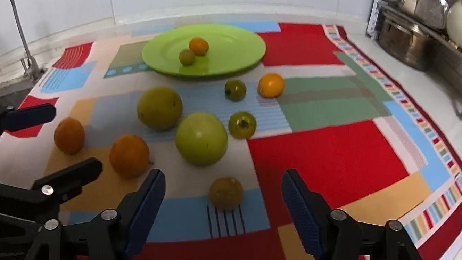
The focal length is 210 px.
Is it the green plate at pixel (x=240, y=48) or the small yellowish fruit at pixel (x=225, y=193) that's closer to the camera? The small yellowish fruit is nearer the lens.
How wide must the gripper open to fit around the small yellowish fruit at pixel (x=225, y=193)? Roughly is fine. Probably around 3 centimetres.
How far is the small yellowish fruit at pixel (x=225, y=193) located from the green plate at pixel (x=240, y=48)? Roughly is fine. 28 centimetres or so.
